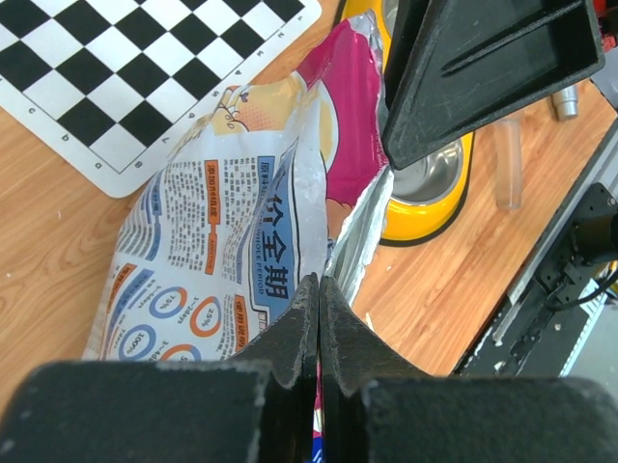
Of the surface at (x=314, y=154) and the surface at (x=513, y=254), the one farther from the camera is the surface at (x=513, y=254).
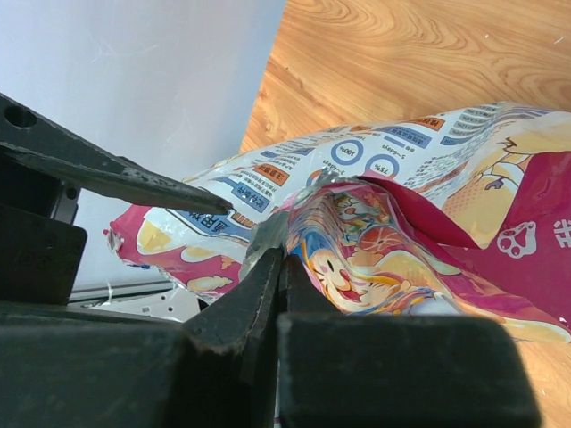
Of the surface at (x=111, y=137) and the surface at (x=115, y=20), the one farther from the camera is the surface at (x=111, y=137).
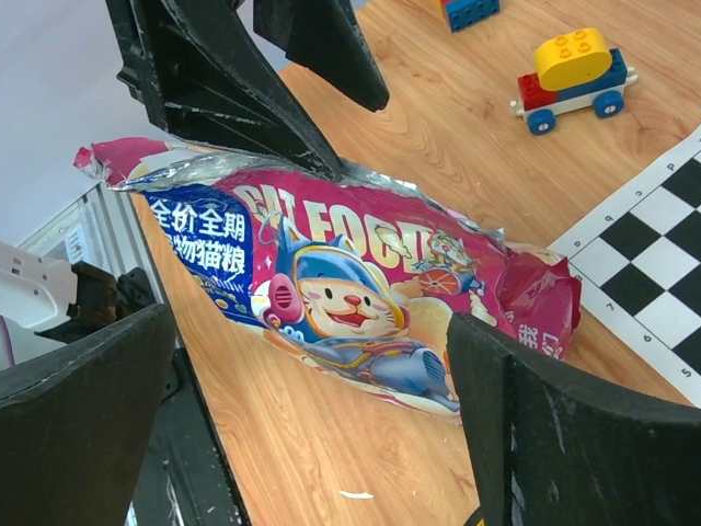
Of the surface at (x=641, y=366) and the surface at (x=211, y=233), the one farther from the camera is the surface at (x=641, y=366).
